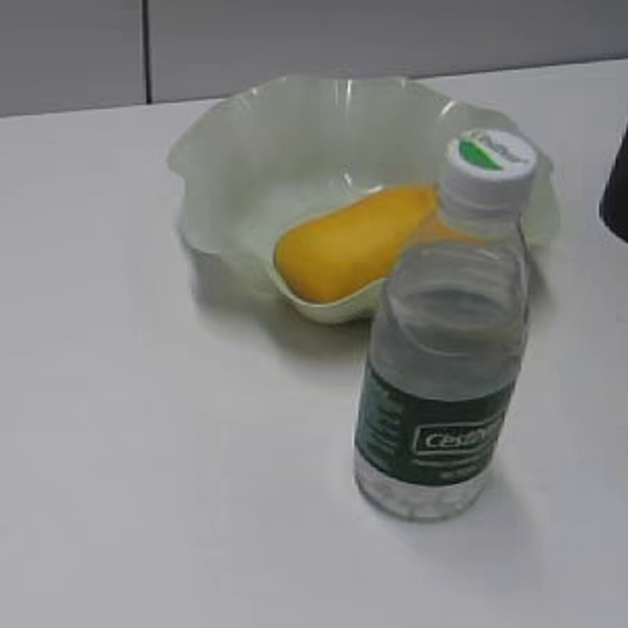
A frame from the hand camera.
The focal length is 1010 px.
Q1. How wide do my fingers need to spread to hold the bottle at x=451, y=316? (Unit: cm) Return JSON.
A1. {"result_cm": 5.5}

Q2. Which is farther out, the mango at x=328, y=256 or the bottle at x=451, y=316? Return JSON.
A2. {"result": "mango"}

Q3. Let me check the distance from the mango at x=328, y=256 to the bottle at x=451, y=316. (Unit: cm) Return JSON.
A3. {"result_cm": 15.3}

